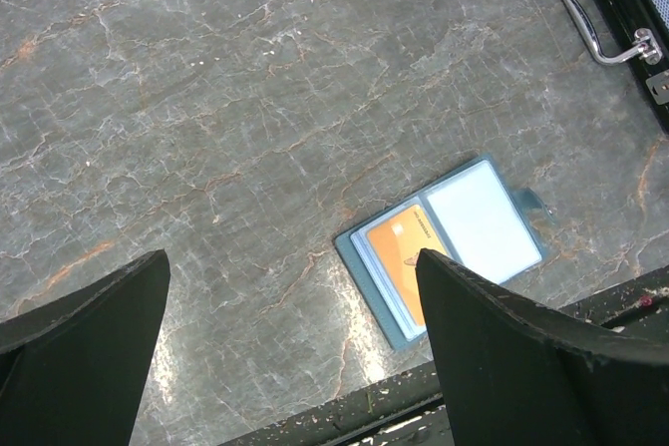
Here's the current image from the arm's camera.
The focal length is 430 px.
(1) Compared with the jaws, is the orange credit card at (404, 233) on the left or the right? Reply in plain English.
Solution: Right, as far as I can tell.
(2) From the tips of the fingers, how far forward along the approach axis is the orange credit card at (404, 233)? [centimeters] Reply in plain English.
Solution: Estimated 12.6 centimeters.
